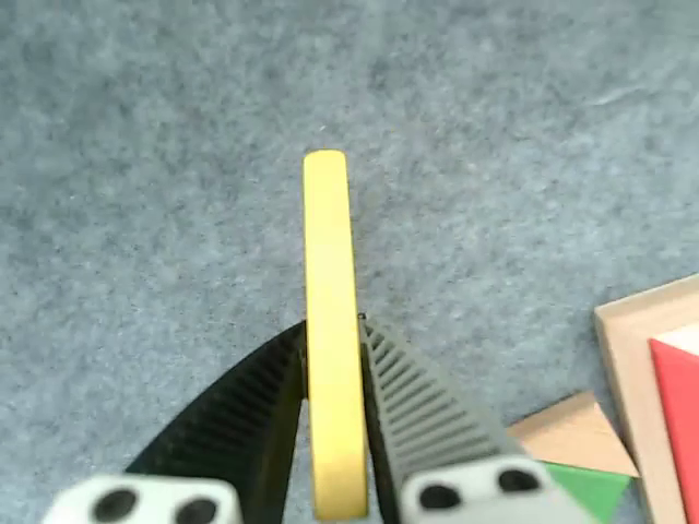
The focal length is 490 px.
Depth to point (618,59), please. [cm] Around 11.7cm.
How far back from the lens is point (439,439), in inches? Its depth is about 3.3in.
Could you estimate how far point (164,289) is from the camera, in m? It's roughly 0.146m from the lens.
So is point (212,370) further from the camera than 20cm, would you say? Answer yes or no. no
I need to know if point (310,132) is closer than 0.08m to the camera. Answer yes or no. no
